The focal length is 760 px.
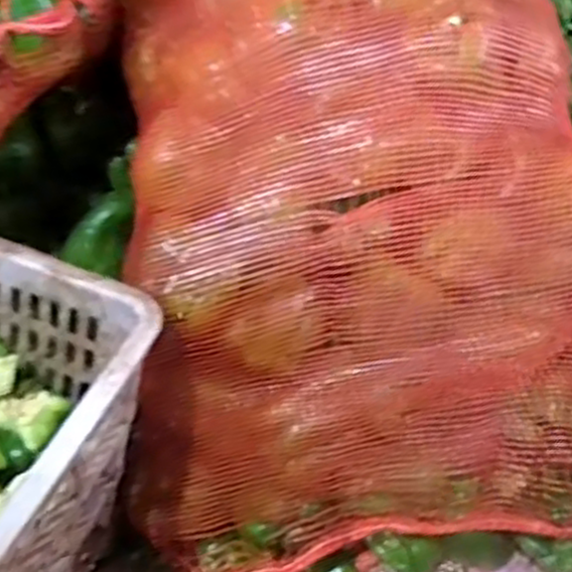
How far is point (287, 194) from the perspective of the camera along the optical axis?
662mm

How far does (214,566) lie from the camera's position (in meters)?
0.73

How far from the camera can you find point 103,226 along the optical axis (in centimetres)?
85.2

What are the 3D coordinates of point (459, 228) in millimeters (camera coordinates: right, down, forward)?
(158, -51, 685)

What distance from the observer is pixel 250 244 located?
2.178ft

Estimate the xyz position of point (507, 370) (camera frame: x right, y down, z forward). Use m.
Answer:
(0.202, 0.077, 0.671)

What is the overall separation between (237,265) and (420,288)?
6.46 inches

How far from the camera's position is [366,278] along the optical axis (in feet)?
2.23

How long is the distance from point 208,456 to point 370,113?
34.6 cm

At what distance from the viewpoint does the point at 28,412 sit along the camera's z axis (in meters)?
0.67

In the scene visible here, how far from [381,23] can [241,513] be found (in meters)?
0.47

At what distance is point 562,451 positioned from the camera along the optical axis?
671 mm

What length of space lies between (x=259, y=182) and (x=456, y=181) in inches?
7.03

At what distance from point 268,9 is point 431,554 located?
1.761 ft

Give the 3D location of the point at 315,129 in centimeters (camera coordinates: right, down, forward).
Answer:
(2.7, -13.5, 67.8)

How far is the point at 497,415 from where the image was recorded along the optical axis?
67.2 centimetres

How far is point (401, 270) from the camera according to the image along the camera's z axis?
68.4cm

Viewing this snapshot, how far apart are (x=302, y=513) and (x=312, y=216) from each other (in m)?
0.28
